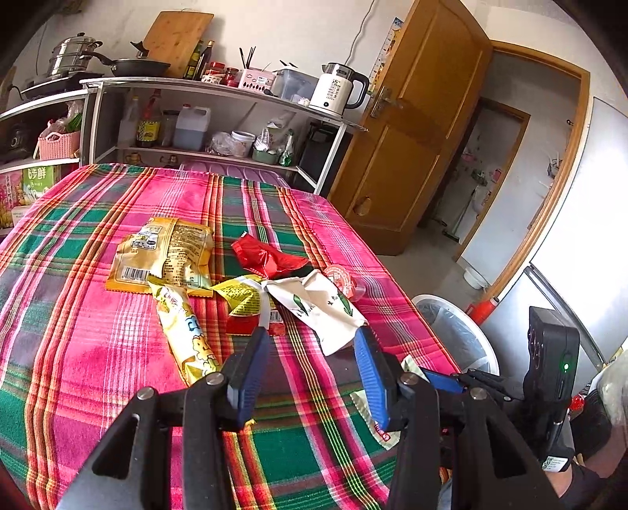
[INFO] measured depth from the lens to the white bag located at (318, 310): 18.1 cm
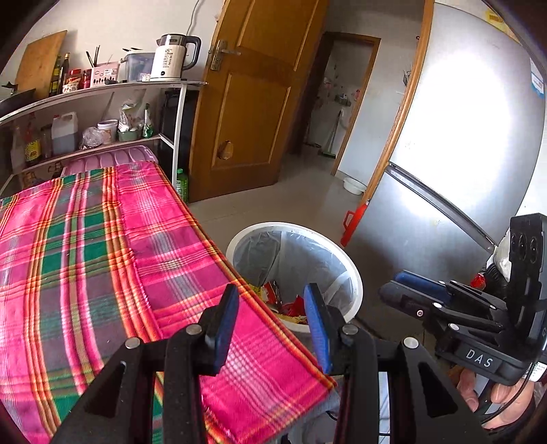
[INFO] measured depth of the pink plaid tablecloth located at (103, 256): 19.9 cm
